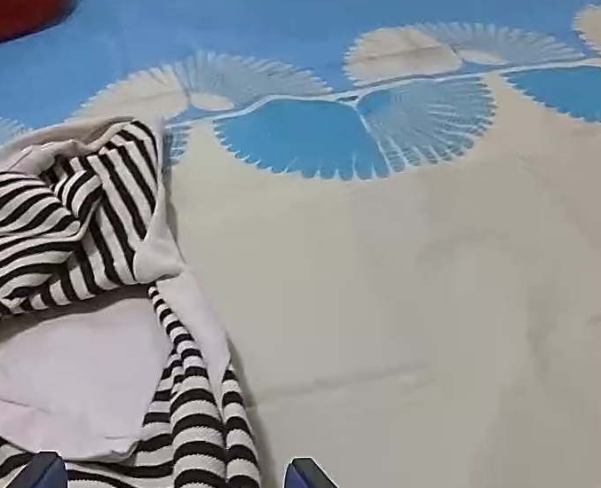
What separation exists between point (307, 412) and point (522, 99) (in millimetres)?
410

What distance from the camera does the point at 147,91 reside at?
69.9 cm

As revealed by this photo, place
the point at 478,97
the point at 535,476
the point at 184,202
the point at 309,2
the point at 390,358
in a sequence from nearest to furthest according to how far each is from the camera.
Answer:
the point at 535,476, the point at 390,358, the point at 184,202, the point at 478,97, the point at 309,2

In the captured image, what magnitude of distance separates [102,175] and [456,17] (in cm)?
52.2

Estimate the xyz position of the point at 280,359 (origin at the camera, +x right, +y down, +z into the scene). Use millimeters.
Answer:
(-11, 65, 375)

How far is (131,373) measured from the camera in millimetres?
364

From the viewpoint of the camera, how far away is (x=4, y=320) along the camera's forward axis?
41.3 centimetres

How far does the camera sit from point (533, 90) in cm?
62.7

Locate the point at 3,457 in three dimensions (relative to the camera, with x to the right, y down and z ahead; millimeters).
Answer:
(-156, 113, 316)

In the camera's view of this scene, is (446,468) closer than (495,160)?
Yes

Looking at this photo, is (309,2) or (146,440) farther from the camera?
(309,2)

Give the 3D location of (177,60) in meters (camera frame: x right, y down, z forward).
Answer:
(-0.138, -0.218, 0.760)

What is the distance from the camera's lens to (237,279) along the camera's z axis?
0.43 meters

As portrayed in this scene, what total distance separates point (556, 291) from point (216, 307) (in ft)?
0.71

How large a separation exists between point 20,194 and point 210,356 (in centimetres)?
22.4

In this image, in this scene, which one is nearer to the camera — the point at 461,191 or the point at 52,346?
the point at 52,346

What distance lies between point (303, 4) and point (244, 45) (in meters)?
0.16

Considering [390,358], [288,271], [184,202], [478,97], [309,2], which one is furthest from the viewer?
[309,2]

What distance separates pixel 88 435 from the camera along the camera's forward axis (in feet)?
1.06

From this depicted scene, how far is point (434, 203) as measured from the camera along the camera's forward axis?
1.587 feet

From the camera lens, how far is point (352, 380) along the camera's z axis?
1.175 ft

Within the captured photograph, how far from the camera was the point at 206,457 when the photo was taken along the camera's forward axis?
0.932 feet

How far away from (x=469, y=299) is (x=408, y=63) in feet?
1.21
